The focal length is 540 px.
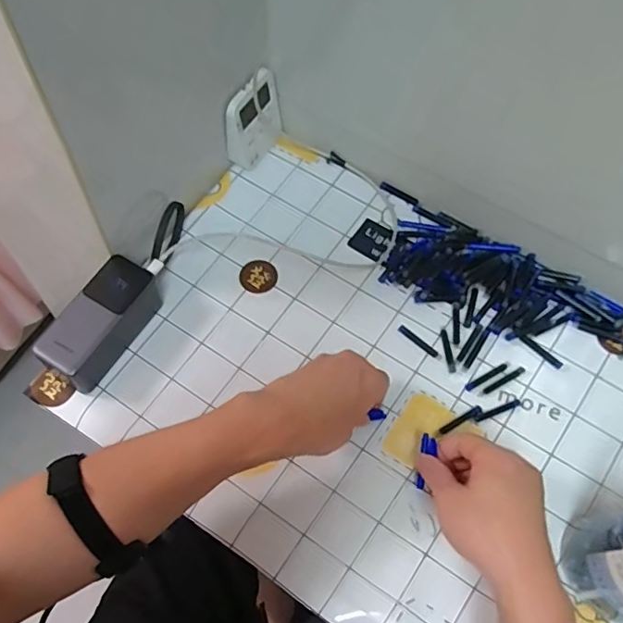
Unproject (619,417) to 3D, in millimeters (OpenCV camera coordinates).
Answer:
(292, 107, 544)

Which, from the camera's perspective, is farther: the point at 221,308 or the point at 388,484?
the point at 221,308

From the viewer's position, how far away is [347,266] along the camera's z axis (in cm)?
60.5

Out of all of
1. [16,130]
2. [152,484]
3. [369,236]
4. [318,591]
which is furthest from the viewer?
[16,130]

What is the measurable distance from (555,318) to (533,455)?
14.9 cm

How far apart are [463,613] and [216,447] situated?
27.1cm

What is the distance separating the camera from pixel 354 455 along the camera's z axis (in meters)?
0.50

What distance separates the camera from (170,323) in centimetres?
55.5

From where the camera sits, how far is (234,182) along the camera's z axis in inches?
25.81

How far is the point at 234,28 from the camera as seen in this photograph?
594 mm

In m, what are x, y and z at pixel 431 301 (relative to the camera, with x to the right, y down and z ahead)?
(0.122, -0.004, 0.591)

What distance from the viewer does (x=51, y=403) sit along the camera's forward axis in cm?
50.4

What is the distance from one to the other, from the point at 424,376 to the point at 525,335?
4.41 inches

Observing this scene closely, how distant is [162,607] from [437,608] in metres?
0.35

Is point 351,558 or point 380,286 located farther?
point 380,286

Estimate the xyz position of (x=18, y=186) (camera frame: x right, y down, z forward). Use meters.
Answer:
(-0.486, -0.200, 0.891)

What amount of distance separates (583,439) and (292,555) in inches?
11.74

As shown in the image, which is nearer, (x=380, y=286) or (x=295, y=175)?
(x=380, y=286)

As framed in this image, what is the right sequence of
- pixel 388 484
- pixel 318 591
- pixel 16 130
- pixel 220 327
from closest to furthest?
pixel 318 591, pixel 388 484, pixel 220 327, pixel 16 130

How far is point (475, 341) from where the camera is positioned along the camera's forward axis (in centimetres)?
57.0

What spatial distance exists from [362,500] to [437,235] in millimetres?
300

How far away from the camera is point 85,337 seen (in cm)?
48.5

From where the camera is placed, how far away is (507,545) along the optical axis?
0.36 meters
